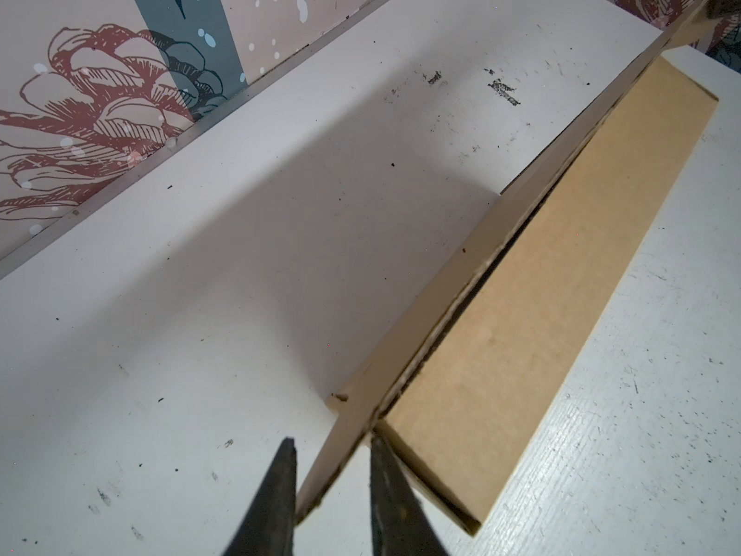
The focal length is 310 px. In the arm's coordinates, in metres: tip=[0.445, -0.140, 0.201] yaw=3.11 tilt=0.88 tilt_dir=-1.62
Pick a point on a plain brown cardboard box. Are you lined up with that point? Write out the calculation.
Plain brown cardboard box: pixel (511, 298)
Going straight down, the gripper lands at: (324, 431)
Offset right in the picture ≈ 0.078 m
Offset up in the picture ≈ 0.053 m
Picture right, in the arm's axes = (cos(yaw), sin(yaw)) = (cos(3.11), sin(3.11)) = (-1.000, 0.032)
Picture up, in the arm's axes = (-sin(yaw), cos(yaw)) = (-0.032, -1.000)
Move = offset right · picture right + offset up · picture up = 0.078 · (-1.000, 0.032) + 0.053 · (-0.032, -1.000) = (-0.080, -0.051) m
New position = tip + move = (0.445, -0.140) + (-0.080, -0.051) = (0.365, -0.191) m
Distance to move = √((-0.080)² + (-0.051)²) = 0.095 m
Lined up (within 0.02 m)? 0.095 ≥ 0.02, so no
